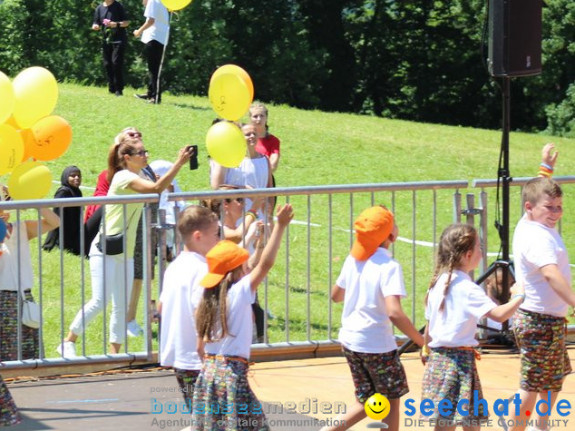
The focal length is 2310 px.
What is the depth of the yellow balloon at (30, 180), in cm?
1751.1
